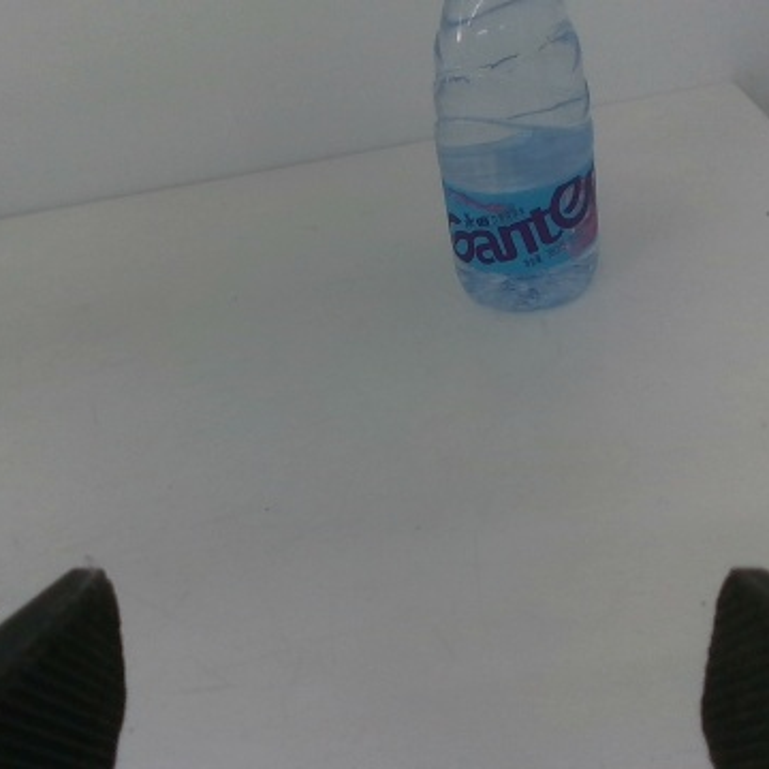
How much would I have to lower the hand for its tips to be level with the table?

14 cm

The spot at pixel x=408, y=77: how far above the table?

4 cm

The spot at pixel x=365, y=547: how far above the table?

0 cm

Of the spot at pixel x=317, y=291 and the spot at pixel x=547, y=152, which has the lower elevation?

the spot at pixel x=317, y=291

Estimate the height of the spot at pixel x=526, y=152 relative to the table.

8 cm

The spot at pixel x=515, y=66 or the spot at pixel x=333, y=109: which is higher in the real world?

the spot at pixel x=515, y=66

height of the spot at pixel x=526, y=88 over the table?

10 cm

